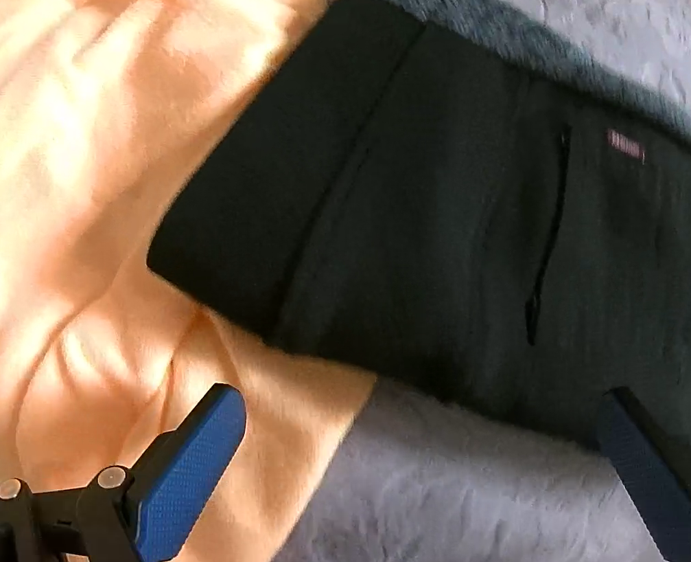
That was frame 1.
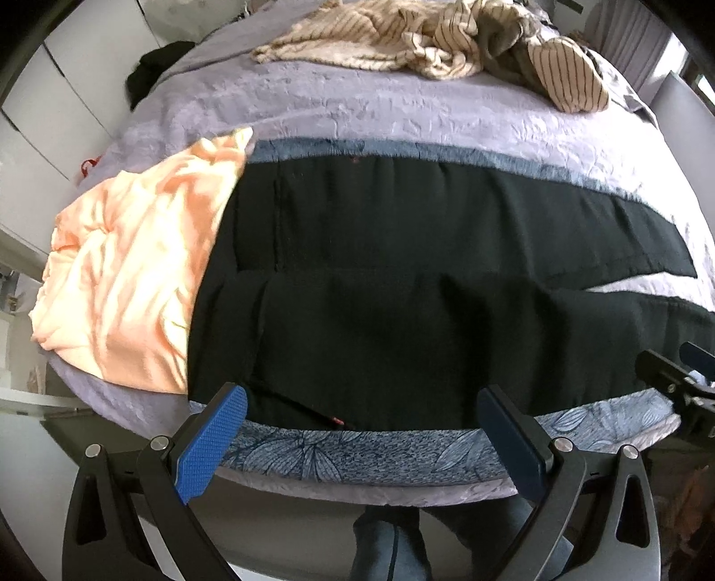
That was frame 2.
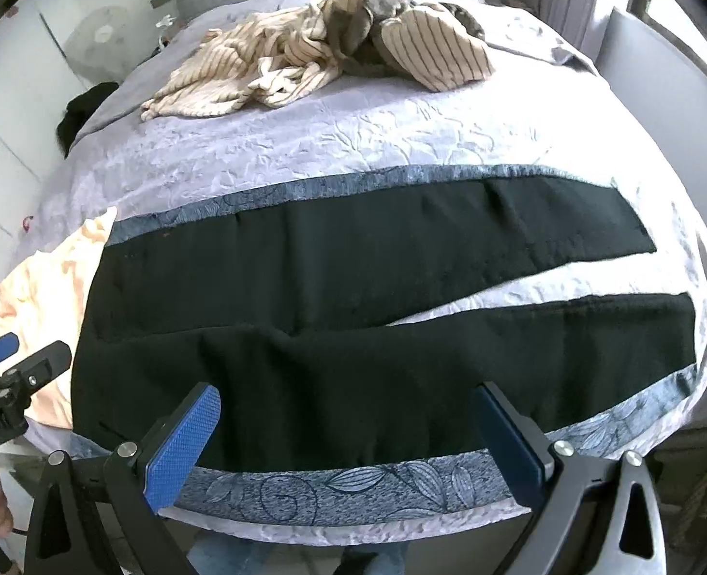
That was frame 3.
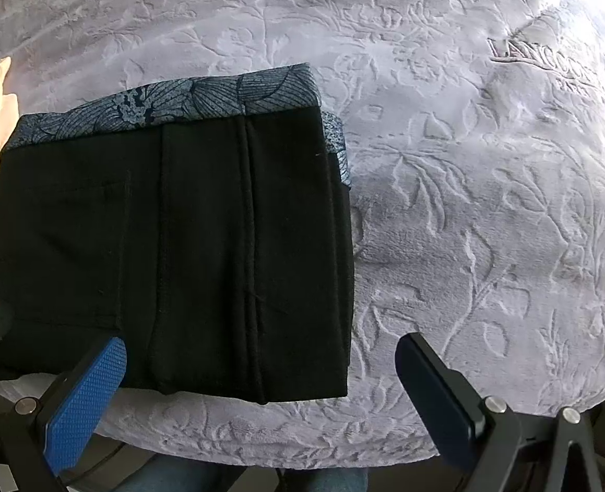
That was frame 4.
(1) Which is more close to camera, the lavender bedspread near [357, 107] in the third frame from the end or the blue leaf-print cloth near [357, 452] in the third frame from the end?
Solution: The blue leaf-print cloth is nearer the lens.
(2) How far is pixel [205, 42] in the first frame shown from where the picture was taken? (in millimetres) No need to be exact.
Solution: It's about 148 mm away.
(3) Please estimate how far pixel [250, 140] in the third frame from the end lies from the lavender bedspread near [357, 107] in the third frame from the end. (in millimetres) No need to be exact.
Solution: My estimate is 160 mm.
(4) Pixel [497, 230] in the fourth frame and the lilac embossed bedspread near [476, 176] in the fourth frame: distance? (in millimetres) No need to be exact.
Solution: 40 mm
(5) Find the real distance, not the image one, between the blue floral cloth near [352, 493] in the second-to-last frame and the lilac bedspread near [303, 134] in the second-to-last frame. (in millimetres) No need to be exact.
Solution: Straight line: 432 mm.
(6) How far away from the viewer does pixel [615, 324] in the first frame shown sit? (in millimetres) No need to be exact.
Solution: Its depth is about 140 mm.
